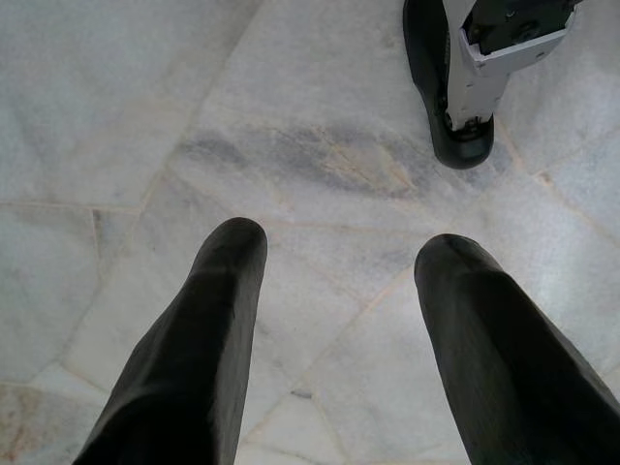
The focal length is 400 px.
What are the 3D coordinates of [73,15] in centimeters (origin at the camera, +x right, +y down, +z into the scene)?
(-27.7, -25.5, 45.9)

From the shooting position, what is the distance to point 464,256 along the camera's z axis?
0.286 ft

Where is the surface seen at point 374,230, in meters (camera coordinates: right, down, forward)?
(0.082, -0.004, 0.510)

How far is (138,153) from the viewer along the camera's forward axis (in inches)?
19.97

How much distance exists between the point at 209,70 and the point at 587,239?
50.3 cm

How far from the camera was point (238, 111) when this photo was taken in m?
0.477

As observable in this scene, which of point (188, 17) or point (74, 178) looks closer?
point (188, 17)

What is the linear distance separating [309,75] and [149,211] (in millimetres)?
277

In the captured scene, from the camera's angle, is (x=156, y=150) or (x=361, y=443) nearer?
(x=156, y=150)

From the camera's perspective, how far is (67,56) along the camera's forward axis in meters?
0.476

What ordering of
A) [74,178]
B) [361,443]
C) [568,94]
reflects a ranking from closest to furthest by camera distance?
[568,94] → [74,178] → [361,443]

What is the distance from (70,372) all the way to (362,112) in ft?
2.044

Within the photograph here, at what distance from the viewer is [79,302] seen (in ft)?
1.973

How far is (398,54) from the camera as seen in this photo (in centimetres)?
43.9

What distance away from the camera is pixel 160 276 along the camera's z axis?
56.8 centimetres

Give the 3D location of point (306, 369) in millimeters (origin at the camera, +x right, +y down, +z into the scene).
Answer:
(-6, 205, 591)

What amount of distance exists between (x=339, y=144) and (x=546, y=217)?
0.269m

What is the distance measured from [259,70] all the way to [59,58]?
0.247 meters

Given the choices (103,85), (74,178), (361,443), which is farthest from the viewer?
(361,443)

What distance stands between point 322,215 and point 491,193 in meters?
0.210

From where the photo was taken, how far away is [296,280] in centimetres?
54.5

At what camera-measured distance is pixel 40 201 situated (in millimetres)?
549

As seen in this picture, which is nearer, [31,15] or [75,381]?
[31,15]
